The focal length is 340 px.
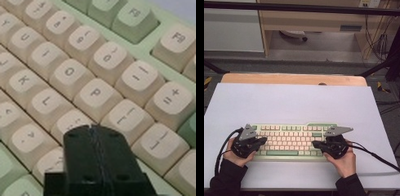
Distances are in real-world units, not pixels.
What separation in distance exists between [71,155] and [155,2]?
0.597 feet

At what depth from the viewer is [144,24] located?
0.584 ft

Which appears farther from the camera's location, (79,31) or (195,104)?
(79,31)

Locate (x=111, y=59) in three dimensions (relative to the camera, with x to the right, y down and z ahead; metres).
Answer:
(0.006, -0.018, 0.166)

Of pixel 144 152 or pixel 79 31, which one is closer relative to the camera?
pixel 144 152

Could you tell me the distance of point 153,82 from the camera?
0.511 feet

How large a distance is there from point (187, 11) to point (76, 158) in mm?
178

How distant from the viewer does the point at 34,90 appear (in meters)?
0.17

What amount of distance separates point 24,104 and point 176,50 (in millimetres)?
77

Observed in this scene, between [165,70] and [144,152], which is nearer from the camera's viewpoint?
[144,152]

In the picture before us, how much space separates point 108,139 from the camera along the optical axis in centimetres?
9.3

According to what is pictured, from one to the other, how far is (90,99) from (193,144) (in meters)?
0.05

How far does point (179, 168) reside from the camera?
133mm

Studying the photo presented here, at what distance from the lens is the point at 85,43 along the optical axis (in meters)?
0.17

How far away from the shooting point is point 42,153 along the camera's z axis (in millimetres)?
143

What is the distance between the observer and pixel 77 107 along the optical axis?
16.1 cm

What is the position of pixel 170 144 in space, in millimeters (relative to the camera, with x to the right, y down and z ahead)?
(29, 19, 140)

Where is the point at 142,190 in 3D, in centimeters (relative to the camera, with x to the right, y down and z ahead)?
(1.0, 2.0, 7.3)

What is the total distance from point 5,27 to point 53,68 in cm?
4.5

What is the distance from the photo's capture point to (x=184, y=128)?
14.4 cm

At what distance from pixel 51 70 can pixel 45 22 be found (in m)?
0.04
